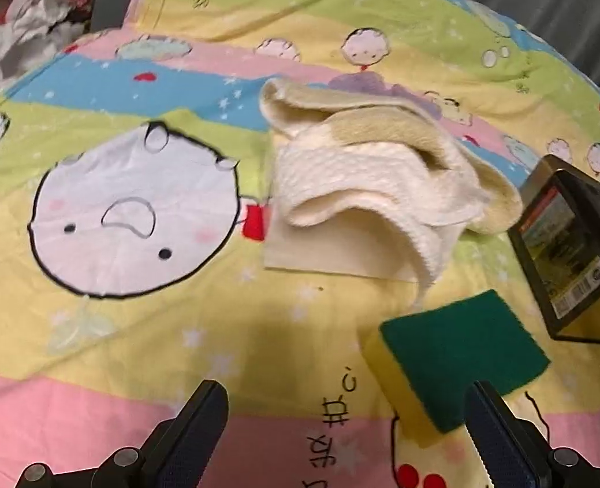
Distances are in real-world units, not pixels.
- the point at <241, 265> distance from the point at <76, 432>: 12.8 cm
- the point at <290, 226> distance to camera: 18.2 cm
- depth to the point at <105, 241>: 19.1 cm
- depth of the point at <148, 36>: 41.3 cm
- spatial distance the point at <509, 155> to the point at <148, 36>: 54.4 cm
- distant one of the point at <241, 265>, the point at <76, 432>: the point at <241, 265>
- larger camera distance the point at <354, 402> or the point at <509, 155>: the point at <509, 155>
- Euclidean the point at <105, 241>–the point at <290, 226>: 11.2 cm
